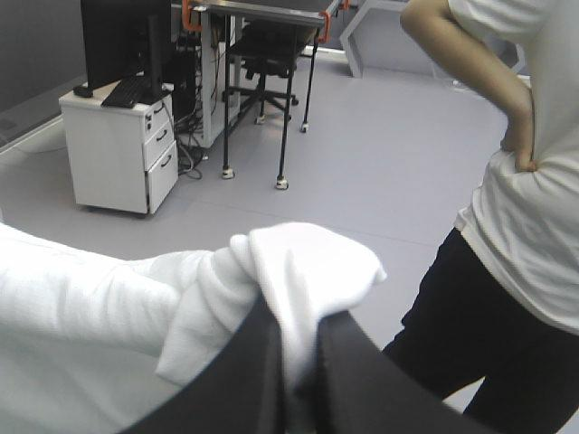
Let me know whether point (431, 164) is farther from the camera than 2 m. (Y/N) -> Y
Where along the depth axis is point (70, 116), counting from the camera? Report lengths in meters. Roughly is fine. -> 2.1 m
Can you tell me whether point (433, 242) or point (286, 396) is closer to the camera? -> point (286, 396)
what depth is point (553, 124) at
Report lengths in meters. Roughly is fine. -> 0.7 m
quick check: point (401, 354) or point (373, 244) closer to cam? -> point (401, 354)
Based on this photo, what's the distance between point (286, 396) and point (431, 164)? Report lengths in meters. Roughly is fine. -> 3.3 m
